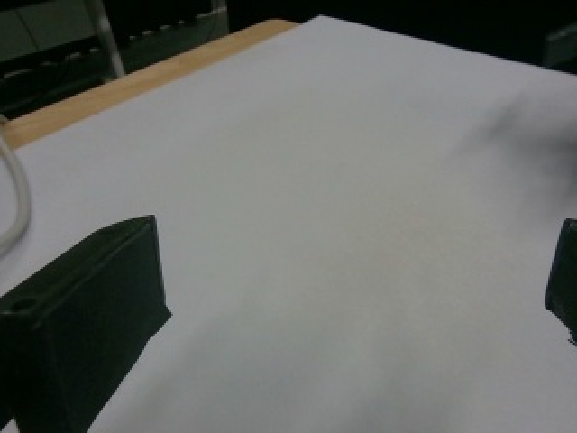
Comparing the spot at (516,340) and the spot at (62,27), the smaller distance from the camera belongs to the spot at (516,340).
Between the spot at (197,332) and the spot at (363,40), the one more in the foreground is the spot at (197,332).
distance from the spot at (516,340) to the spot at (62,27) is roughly 178.3 centimeters
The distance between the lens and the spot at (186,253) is 27.2 centimeters.
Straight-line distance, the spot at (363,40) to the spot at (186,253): 43.2 centimeters.
